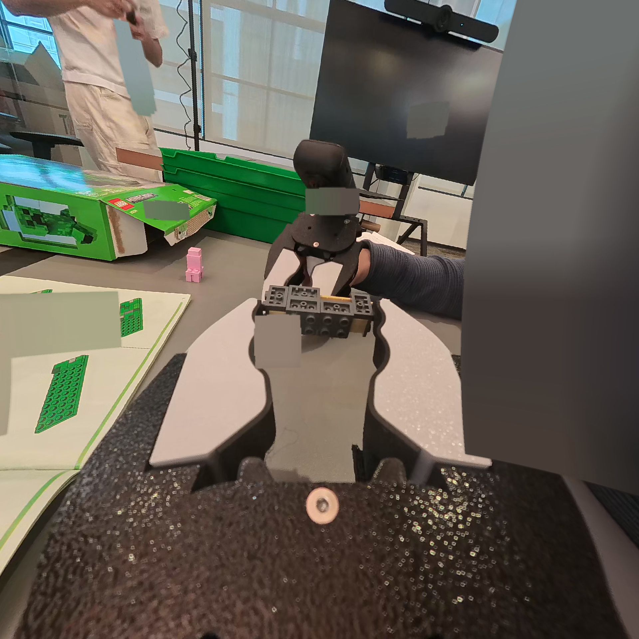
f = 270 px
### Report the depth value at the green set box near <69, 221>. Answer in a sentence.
The z-distance from the camera to the green set box near <69, 221> is 31.7 cm.

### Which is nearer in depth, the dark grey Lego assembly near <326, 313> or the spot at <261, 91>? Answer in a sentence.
Comparing how far the dark grey Lego assembly near <326, 313> and the spot at <261, 91> are from the camera, the nearer is the dark grey Lego assembly near <326, 313>.

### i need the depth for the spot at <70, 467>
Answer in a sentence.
The distance from the camera to the spot at <70, 467> is 14.2 cm.

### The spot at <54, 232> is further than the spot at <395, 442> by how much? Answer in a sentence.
From the camera, the spot at <54, 232> is more distant than the spot at <395, 442> by 25.4 cm.

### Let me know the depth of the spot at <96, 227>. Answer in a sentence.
The range from the camera to the spot at <96, 227> is 32.3 cm.

